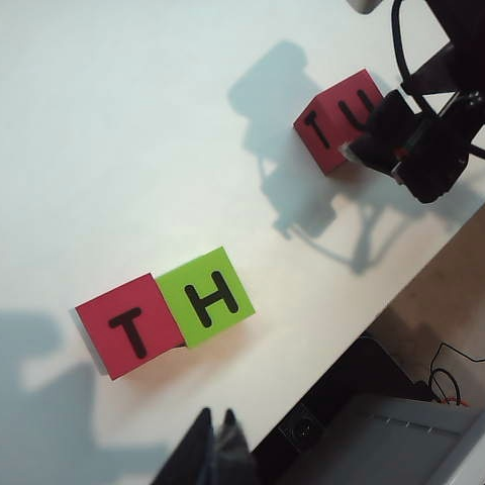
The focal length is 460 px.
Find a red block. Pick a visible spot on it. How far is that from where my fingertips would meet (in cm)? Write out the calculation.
Where the fingertips would meet: at (216, 427), depth ≈ 9.5 cm
Red block: at (331, 120), depth ≈ 34.6 cm
Ahead = object depth - fingertip depth = 34.6 - 9.5 = 25.1 cm
Right of the fingertips ≈ 6.3 cm
Down from the fingertips ≈ -13.1 cm
Straight-line distance = √(ahead² + right² + down²) = √(25.1² + 6.3² + (-13.1)²) = 29.0 cm
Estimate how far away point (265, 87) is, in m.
0.40
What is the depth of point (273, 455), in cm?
87.0
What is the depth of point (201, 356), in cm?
34.6
